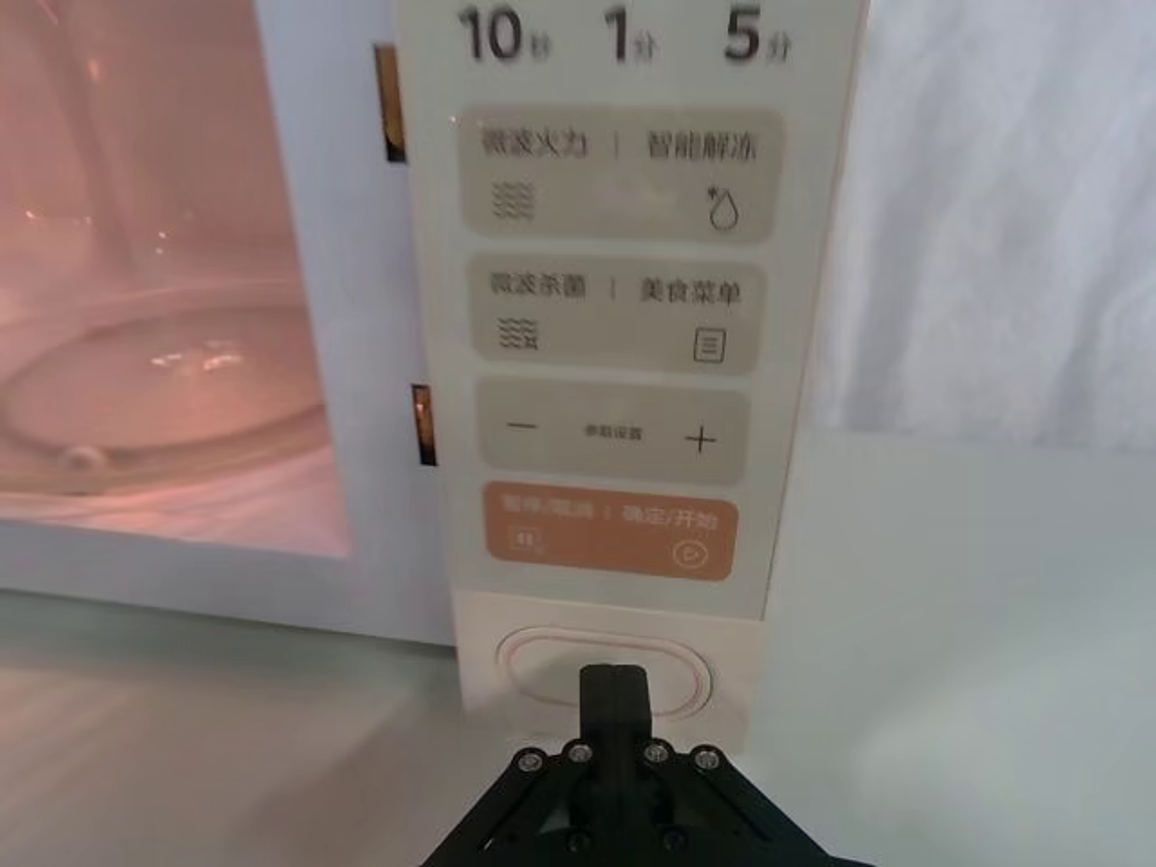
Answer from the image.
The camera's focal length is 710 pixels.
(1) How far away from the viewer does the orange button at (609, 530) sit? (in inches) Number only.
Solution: 6.5
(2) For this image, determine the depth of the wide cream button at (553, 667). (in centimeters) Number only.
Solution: 18.9
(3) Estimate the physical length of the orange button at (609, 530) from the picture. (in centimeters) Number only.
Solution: 5.8
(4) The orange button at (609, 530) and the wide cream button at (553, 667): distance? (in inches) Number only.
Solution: 1.9
